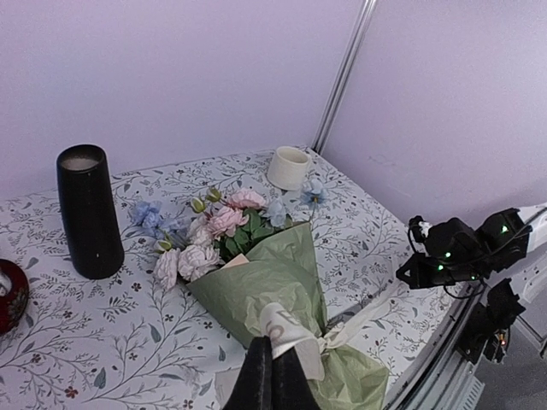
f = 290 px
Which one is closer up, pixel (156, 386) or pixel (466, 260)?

pixel (156, 386)

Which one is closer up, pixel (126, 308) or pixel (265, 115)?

pixel (126, 308)

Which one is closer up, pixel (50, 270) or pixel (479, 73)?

pixel (50, 270)

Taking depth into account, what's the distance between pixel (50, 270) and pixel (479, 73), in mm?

1049

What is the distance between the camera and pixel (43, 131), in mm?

458

